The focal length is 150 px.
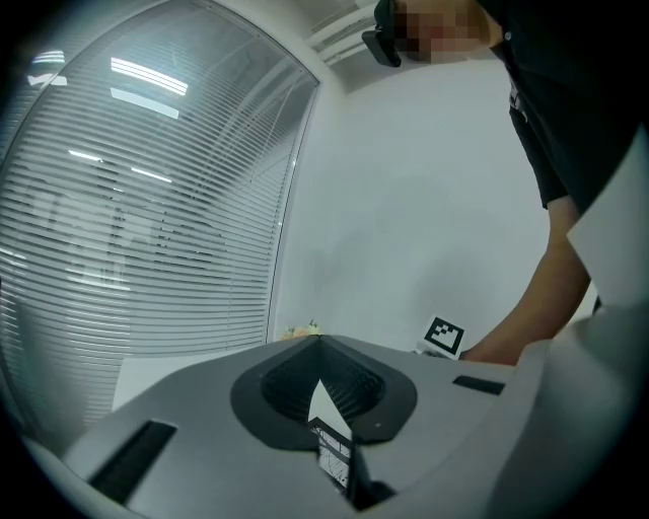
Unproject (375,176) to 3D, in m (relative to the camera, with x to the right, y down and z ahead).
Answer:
(0.257, -0.409, 0.678)

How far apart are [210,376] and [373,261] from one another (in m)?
0.647

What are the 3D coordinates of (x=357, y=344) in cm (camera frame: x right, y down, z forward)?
(2.1, 5.3, 8.8)

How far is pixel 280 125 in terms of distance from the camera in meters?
0.585

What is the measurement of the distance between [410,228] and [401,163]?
13.19 inches

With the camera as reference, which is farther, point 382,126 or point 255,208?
point 382,126

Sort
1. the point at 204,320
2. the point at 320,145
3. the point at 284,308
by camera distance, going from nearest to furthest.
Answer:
the point at 204,320 → the point at 284,308 → the point at 320,145

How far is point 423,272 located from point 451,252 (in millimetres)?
129

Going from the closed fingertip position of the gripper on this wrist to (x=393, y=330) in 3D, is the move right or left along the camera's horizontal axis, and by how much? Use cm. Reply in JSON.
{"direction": "right", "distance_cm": 27.7}

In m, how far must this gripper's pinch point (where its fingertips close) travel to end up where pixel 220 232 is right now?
0.506

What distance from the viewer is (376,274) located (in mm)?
622

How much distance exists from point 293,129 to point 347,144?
1.116 ft

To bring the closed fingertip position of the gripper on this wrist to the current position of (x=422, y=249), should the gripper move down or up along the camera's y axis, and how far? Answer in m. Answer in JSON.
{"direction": "up", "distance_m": 0.091}

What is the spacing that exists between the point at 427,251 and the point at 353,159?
2.075ft

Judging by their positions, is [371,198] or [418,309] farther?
[371,198]

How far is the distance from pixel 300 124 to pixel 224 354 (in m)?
1.120

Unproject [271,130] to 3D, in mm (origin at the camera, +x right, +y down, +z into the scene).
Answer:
(-237, -591, 553)

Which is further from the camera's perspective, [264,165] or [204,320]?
[264,165]

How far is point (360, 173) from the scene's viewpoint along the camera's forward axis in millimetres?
728

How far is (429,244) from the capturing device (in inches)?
20.37

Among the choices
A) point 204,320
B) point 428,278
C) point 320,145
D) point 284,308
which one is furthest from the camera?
point 320,145

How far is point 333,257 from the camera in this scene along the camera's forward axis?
74.8cm

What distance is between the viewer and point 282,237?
0.647m

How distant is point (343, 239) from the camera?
731mm

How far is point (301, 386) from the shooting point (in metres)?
0.079

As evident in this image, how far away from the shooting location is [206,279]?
1.364 feet

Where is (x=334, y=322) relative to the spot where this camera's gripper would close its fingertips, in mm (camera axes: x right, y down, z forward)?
(43, 247, 582)
